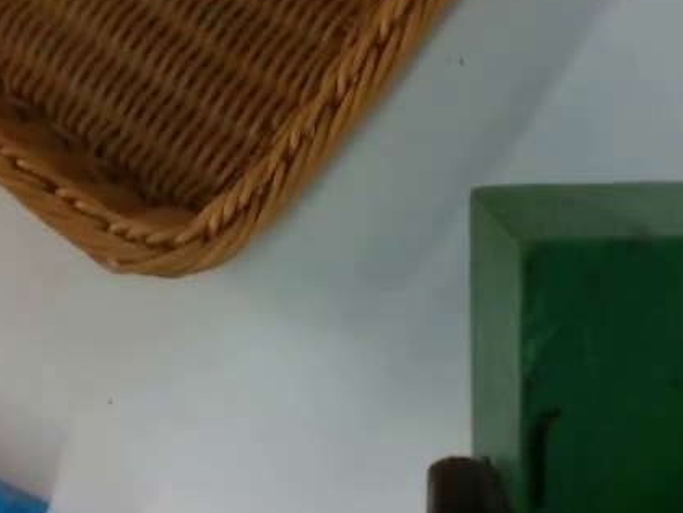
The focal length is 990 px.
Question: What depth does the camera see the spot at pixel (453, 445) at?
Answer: The camera is 34.2 cm from the spot at pixel (453, 445).

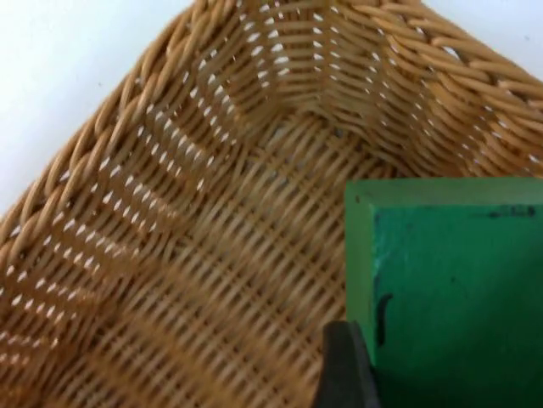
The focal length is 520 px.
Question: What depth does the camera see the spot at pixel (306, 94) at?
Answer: The camera is 21.1 cm from the spot at pixel (306, 94).

